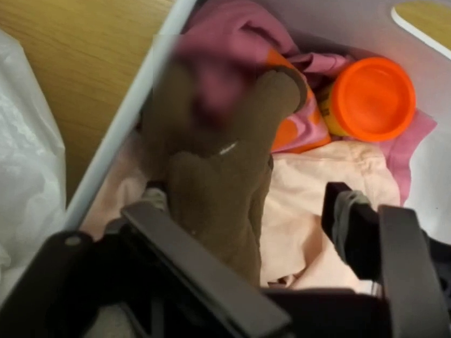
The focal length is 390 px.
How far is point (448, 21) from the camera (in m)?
0.303
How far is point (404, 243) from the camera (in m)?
0.107
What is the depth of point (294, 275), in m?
0.265
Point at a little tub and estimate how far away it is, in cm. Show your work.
Pixel: (374, 99)
Edge pixels: (367, 57), (367, 141)
Size in the image = 141 - 57 = 84 px
Actual size ≈ 5.0 cm
Distance from the camera = focal length · actual size / size in the image = 390 · 5.0 / 84 = 23.2 cm
